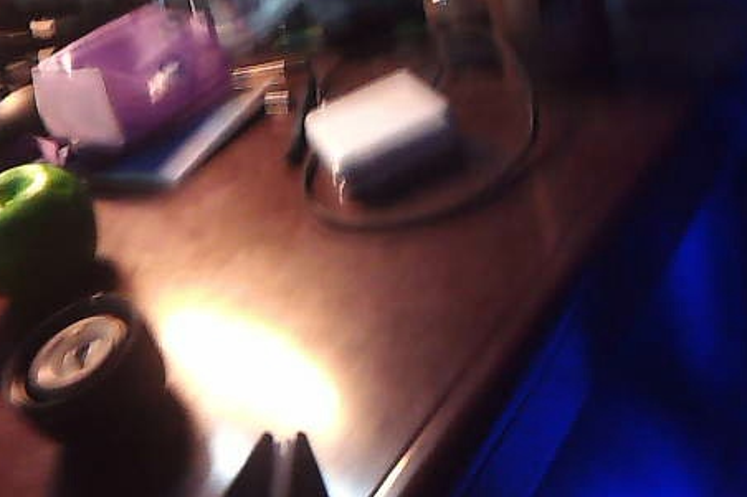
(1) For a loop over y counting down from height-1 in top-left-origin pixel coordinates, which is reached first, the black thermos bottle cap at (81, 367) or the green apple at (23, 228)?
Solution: The black thermos bottle cap
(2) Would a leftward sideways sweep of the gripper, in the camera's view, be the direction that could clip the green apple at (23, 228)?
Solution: Yes
